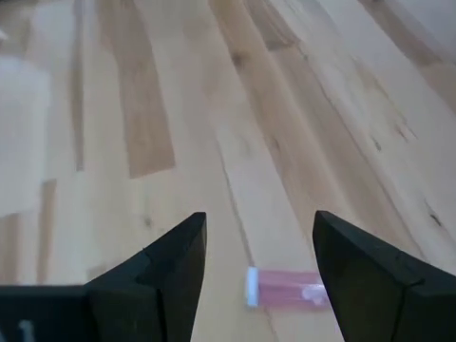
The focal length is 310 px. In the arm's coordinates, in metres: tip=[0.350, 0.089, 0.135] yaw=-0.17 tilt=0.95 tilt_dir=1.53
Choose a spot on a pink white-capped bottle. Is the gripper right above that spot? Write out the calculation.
Pink white-capped bottle: at (286, 287)
Spot straight below the gripper: (280, 300)
Offset right in the picture ~ 0.005 m
Offset up in the picture ~ 0.008 m
Picture right, in the arm's axes = (cos(yaw), sin(yaw)) = (cos(-0.17), sin(-0.17)) = (0.986, -0.169)
Picture up, in the arm's axes = (-sin(yaw), cos(yaw)) = (0.169, 0.986)
Move = offset right * picture right + offset up * picture up = 0.005 * (0.986, -0.169) + 0.008 * (0.169, 0.986) = (0.006, 0.007) m
Target = tip + move = (0.350, 0.089) + (0.006, 0.007) = (0.356, 0.096) m
Distance to move = sqrt(0.006**2 + 0.007**2) = 0.009 m
Lined up (within 0.02 m)? 0.009 < 0.02, so yes
